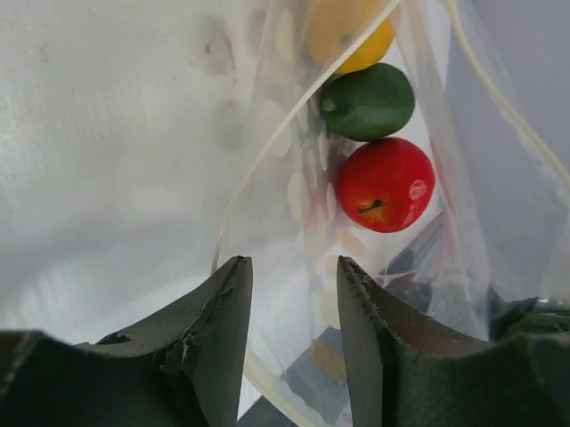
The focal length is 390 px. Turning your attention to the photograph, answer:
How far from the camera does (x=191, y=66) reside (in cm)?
18.9

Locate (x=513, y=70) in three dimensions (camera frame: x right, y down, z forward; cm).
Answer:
(34.9, -21.9, 58.4)

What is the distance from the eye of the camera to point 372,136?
284 millimetres

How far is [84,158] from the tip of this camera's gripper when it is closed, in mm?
90

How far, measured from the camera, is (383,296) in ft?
0.33

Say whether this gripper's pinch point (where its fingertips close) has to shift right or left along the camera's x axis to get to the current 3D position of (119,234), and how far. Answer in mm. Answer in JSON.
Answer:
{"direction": "left", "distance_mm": 73}

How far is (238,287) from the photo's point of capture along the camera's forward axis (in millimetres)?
115

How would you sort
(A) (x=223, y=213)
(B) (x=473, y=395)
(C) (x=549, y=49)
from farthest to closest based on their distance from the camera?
1. (C) (x=549, y=49)
2. (A) (x=223, y=213)
3. (B) (x=473, y=395)

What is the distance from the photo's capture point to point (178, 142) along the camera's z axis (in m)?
0.19

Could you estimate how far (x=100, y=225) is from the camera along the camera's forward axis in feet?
0.53

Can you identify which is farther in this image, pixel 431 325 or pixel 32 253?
pixel 32 253

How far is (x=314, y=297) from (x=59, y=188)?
9.14 inches

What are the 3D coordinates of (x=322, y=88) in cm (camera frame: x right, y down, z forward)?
(2.7, -9.2, 28.6)

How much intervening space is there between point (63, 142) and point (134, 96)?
36mm

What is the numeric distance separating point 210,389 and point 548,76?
67.2cm

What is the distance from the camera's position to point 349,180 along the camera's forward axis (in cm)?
30.2

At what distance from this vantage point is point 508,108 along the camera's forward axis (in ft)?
1.96

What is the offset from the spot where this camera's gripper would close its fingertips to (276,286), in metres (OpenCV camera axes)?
(-0.008, 0.033, 0.136)

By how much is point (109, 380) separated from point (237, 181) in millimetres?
188

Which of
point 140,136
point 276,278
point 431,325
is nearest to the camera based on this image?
point 431,325

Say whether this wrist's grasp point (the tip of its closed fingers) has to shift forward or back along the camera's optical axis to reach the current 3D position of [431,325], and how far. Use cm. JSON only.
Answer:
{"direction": "back", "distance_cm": 6.7}

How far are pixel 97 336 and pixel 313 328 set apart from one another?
20.4 centimetres

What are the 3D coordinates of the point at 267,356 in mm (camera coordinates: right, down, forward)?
(-14, 106, 285)

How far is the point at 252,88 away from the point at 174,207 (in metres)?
0.09

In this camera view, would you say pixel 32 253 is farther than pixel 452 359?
Yes

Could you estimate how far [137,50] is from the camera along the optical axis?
0.541 ft

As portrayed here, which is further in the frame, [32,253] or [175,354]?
[32,253]
